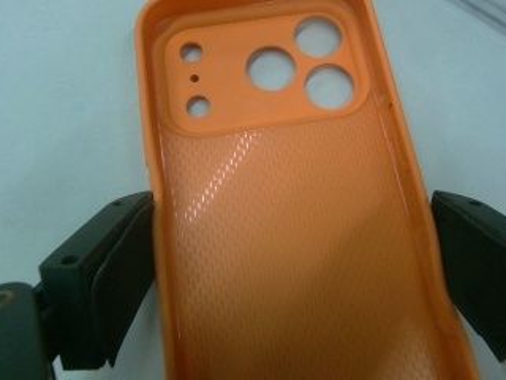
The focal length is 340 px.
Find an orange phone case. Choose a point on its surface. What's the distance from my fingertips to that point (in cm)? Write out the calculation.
Where the fingertips would meet: at (287, 213), depth ≈ 11.4 cm
Orange phone case: at (302, 288), depth ≈ 8.8 cm
Forward = object depth − fingertip depth = 8.8 − 11.4 = -2.6 cm
Right of the fingertips ≈ 0.2 cm
Down from the fingertips ≈ 1.8 cm
Distance = √(forward² + right² + down²) = √((-2.6)² + 0.2² + 1.8²) = 3.2 cm
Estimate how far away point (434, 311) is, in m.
0.09
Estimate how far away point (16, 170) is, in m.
0.11
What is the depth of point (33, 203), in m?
0.10
